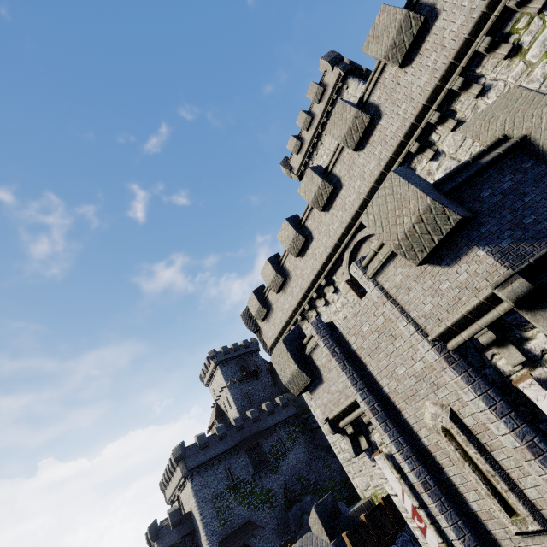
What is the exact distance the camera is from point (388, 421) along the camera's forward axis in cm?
777

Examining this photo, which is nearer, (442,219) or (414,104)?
(442,219)

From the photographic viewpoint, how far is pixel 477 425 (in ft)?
20.6

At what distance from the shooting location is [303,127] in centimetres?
2789

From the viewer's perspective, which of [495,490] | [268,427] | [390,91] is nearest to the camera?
[495,490]

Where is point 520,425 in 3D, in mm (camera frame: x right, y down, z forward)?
(4814, 2962, 5340)

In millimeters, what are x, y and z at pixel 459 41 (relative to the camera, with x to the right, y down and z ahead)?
(5618, -7013, 8266)

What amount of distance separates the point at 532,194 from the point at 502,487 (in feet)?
20.6

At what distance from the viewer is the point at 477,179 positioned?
623 centimetres

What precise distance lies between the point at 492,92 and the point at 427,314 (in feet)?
23.2

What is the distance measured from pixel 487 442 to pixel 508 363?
2.05m

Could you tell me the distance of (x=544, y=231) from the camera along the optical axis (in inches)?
210

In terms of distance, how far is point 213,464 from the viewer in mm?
38656

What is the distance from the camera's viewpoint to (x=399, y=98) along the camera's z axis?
9875mm

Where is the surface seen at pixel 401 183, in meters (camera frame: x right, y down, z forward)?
(2.80, -1.98, 6.00)

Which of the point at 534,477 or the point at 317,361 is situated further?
the point at 317,361

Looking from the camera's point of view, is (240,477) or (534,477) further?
(240,477)

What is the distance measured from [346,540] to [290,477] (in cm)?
3694

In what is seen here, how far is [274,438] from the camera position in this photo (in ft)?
145

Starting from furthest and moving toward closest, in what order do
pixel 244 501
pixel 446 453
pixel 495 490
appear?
pixel 244 501 → pixel 446 453 → pixel 495 490

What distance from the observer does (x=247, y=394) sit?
53.3 m

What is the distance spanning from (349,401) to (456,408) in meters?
2.97

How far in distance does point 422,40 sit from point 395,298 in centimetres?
878
